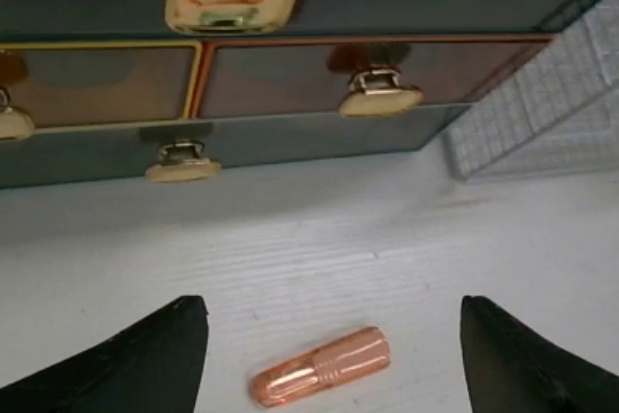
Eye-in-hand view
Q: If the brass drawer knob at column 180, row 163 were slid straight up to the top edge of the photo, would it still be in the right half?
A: no
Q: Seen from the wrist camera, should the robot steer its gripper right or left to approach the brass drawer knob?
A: left
